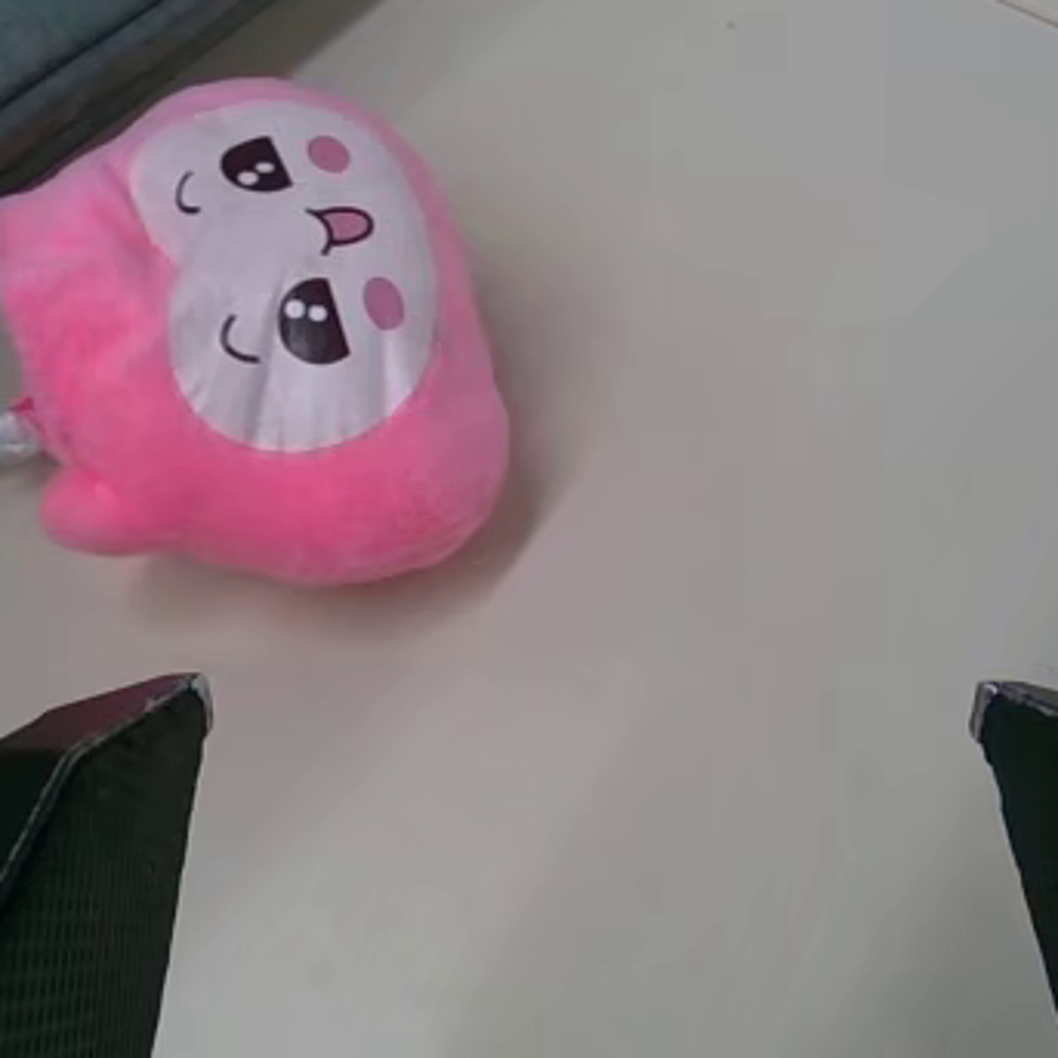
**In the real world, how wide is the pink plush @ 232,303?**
6.8 centimeters

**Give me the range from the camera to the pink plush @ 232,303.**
17.2 centimeters

